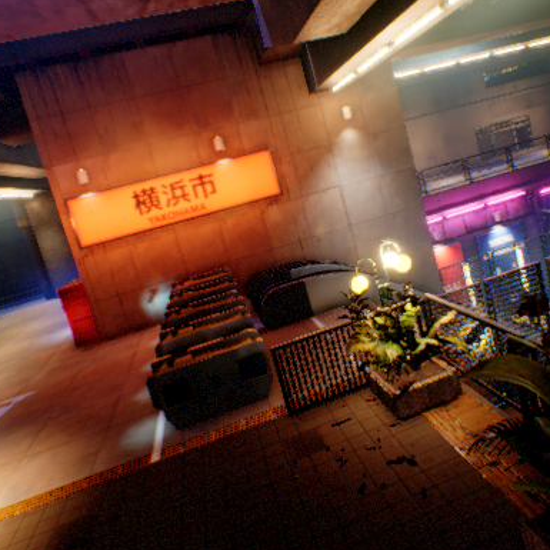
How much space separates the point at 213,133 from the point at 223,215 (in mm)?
2770

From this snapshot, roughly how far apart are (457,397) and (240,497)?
131 inches

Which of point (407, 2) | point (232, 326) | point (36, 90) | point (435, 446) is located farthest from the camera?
point (36, 90)

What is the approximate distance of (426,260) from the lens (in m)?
17.2

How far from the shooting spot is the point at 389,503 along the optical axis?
5360 millimetres

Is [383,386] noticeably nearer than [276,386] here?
Yes

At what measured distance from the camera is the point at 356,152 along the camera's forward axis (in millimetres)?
16054

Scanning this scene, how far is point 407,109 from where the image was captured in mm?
41379

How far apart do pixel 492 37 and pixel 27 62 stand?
20.6 metres

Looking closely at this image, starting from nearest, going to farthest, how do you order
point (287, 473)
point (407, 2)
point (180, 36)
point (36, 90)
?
point (287, 473) < point (407, 2) < point (36, 90) < point (180, 36)

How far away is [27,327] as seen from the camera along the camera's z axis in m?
21.6

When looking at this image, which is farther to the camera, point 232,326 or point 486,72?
point 486,72

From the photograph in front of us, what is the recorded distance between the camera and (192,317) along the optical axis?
11.7 metres

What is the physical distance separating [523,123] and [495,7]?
1137 inches

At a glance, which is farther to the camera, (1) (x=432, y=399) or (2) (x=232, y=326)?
(2) (x=232, y=326)

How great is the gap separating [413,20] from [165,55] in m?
8.75

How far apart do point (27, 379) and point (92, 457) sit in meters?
6.78

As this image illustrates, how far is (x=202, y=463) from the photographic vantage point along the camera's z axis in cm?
722

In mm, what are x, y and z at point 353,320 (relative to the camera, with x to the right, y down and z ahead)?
(1224, 676, 7090)

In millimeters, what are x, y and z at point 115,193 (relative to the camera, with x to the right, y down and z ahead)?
(-5101, -2670, 14795)

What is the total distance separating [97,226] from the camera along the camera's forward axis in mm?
14892

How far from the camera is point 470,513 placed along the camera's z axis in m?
4.89

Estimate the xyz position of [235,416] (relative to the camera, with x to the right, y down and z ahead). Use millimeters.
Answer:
(-664, 2398, 8287)
